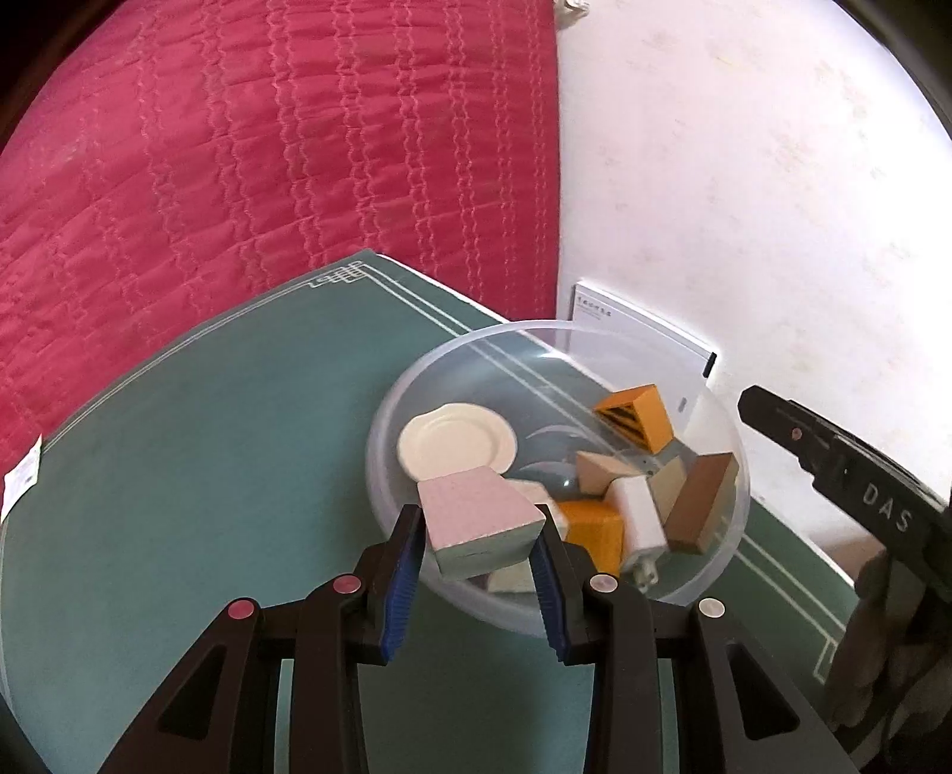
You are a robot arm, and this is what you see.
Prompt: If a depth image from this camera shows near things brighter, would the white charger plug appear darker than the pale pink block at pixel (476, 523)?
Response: Yes

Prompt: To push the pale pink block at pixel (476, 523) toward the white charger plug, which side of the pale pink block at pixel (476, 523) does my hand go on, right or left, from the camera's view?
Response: Left

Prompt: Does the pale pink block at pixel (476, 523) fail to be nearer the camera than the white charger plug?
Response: No

